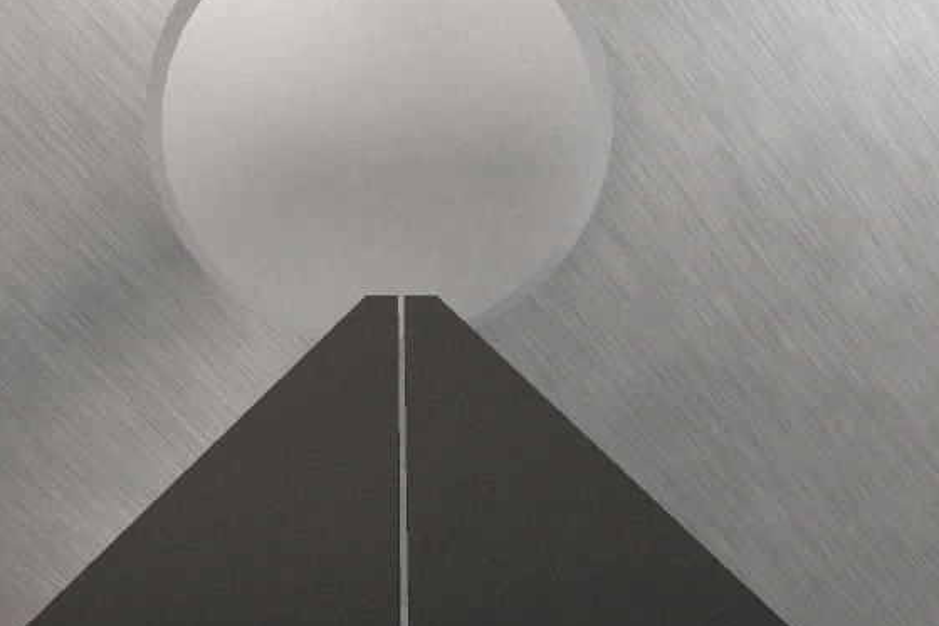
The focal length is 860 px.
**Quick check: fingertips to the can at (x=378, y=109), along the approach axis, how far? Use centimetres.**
5 cm.

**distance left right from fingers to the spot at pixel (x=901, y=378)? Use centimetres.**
Right: 12 cm.

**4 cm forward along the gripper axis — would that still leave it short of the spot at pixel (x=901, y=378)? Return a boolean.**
True

